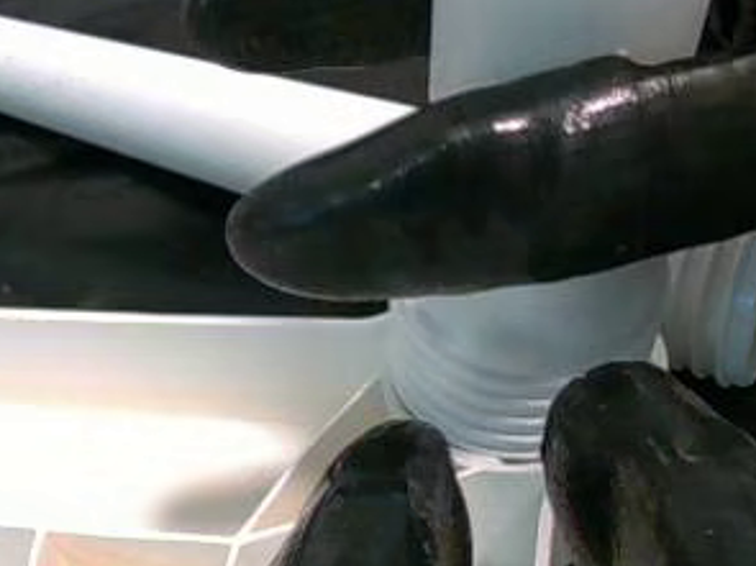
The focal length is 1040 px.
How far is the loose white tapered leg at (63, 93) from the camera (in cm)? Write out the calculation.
Actual size ≈ 3.0 cm
Edges: (55, 131), (77, 33)
Size in pixels = √((77 - 55)² + (131 - 33)²) = 100 px
Distance = focal length × actual size / size in pixels = 1040 × 3.0 / 100 = 31.2 cm
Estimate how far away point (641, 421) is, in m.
0.085
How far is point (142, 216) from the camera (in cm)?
28.5
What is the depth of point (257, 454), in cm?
21.8
